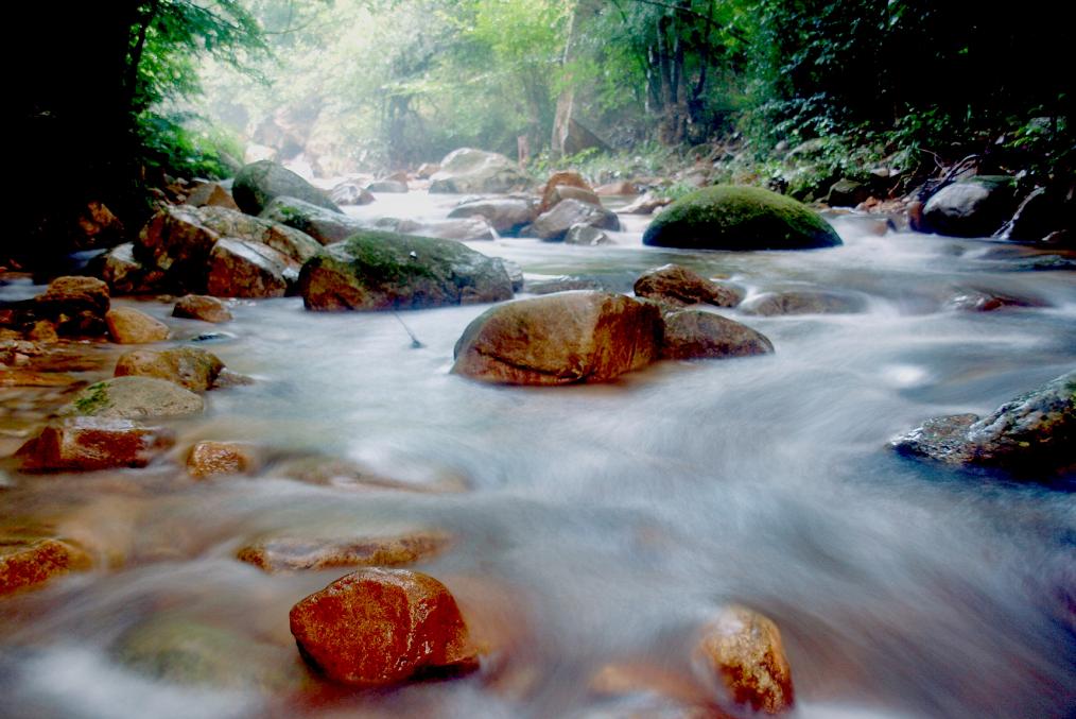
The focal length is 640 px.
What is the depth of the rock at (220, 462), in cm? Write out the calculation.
Edge pixels: (185, 463), (253, 455)
Actual size ~ 28.7 cm
Size in the image = sqrt((253 - 185)**2 + (463 - 455)**2) = 68 px
Depth = focal length * actual size / size in the image = 640 * 28.7 / 68 = 270.1 cm
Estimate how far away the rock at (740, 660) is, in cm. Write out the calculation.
Edge pixels: (748, 608), (749, 711)
Actual size ~ 25.4 cm
Size in the image = sqrt((749 - 748)**2 + (711 - 608)**2) = 103 px
Depth = focal length * actual size / size in the image = 640 * 25.4 / 103 = 157.8 cm
